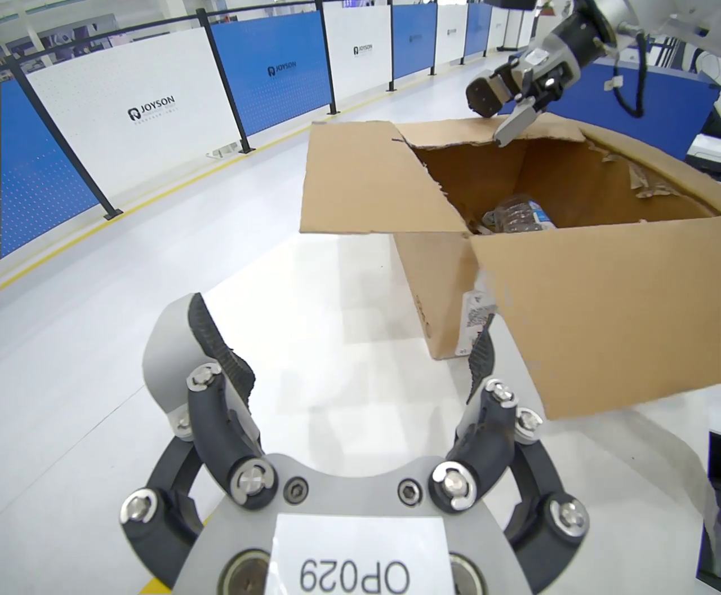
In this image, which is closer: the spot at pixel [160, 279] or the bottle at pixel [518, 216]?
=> bottle at pixel [518, 216]
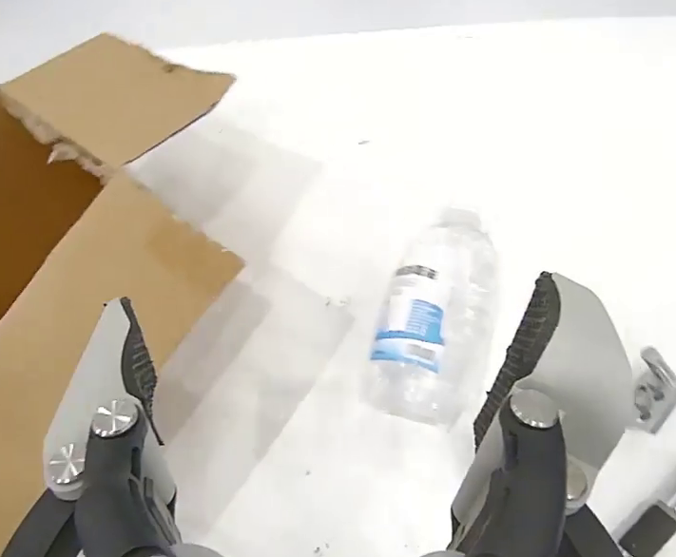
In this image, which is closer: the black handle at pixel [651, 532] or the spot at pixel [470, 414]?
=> black handle at pixel [651, 532]
